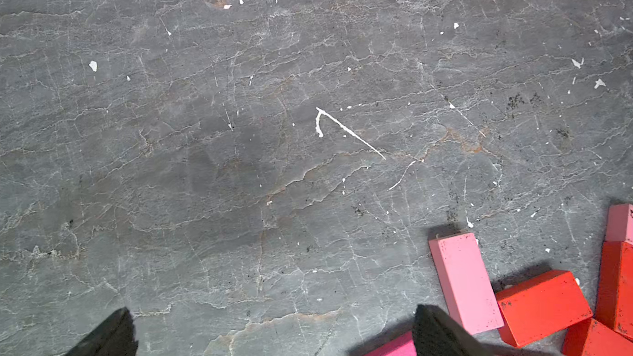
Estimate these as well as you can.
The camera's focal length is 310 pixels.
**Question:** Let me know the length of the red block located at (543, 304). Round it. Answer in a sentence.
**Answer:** The real-world length of the red block located at (543, 304) comes to approximately 2 inches.

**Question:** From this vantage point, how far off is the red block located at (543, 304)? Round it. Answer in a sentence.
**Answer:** The red block located at (543, 304) is at a depth of 8 inches.

